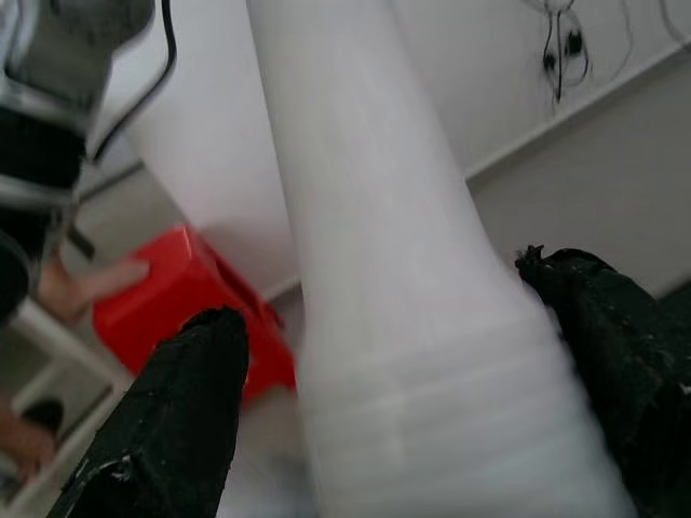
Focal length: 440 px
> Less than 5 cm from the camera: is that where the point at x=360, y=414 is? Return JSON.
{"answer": false}
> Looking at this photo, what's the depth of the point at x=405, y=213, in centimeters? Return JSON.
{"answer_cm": 7.8}
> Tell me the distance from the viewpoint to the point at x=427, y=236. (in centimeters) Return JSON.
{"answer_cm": 7.7}
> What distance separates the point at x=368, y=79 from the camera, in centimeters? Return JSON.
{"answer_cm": 9.4}
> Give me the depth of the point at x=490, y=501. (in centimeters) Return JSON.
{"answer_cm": 6.3}
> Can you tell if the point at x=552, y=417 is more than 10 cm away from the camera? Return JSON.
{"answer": false}
